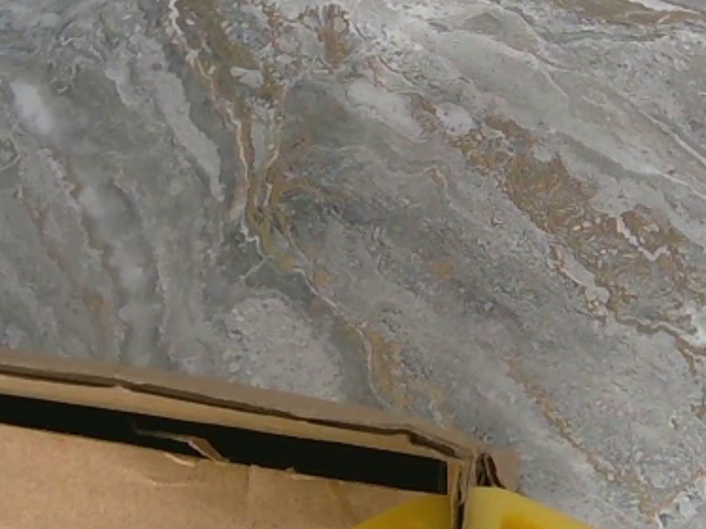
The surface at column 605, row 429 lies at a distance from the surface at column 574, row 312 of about 45 mm.
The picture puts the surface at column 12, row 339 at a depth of 314 mm.
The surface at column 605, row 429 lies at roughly 260 mm from the camera.
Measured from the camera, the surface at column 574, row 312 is 274 mm away.
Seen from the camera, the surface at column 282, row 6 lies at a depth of 337 mm.
